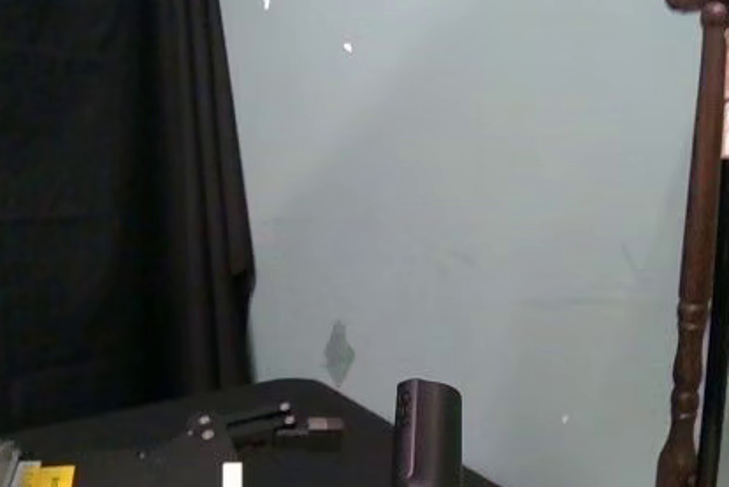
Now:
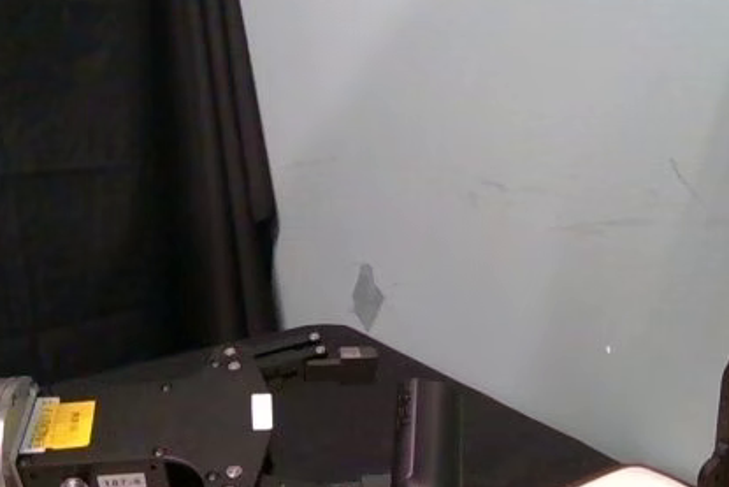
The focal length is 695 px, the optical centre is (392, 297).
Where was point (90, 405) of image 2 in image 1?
[69, 470]
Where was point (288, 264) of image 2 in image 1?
[263, 316]
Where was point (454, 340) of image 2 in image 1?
hidden
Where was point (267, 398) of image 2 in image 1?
[238, 467]
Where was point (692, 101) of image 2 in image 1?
[642, 195]
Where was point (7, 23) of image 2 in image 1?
[1, 77]
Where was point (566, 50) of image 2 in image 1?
[531, 138]
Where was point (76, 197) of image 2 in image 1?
[57, 245]
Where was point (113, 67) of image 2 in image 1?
[101, 121]
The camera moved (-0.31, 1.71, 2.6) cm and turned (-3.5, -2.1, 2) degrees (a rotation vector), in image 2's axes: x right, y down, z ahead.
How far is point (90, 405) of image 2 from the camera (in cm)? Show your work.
Same point in image 1: (69, 470)
Lens distortion: small
Without the rotation = (69, 470) rotated by (3.5, 2.1, -2) degrees = (109, 434)
Shift in y = 434 - 405 = 29 px
Pixels from centre = 434 - 297 = 137 px
Depth = (focal length * move down - pixels from centre * move ahead) / shift = (695 * 1.71 - 137 * 2.6) / 29 = (1188.45 - 356.2) / 29 = 832.25 / 29 = 28.7 cm
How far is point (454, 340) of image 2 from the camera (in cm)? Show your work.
Same point in image 1: hidden, so can't triangulate
Estimated depth: about 63.0 cm
